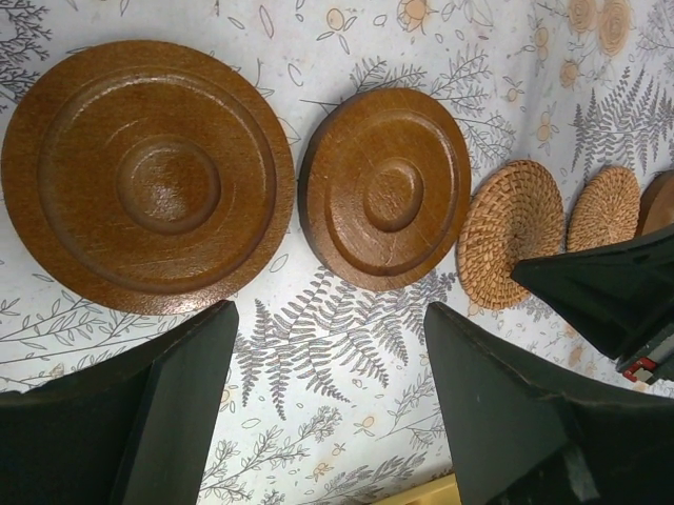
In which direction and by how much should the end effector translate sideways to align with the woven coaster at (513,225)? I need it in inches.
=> 4.9 in right
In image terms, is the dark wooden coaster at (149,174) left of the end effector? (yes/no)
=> yes
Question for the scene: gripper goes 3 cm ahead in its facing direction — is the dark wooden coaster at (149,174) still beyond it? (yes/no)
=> yes
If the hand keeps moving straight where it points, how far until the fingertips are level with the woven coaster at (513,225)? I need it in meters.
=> 0.117 m
